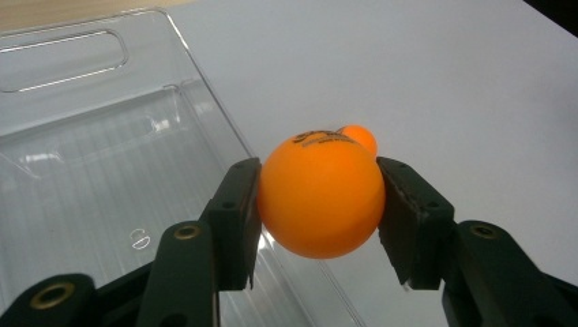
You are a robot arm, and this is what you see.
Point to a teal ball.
not in view

Locate the tray floor with one point.
[96, 177]

